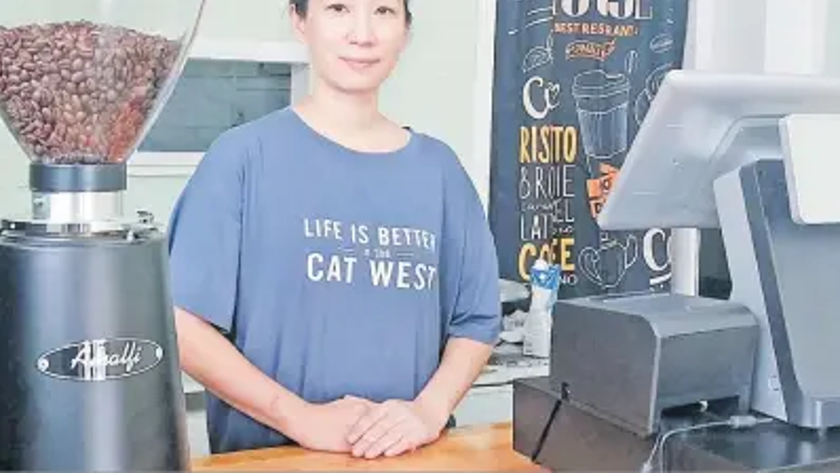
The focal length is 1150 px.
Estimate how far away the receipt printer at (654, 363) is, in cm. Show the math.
Edge pixels: (549, 363), (754, 363)
Physical span: about 20.3 cm
Span in the image = 754 - 549 = 205 px
Distance = focal length * physical span / span in the image = 1150 * 20.3 / 205 = 113.9 cm
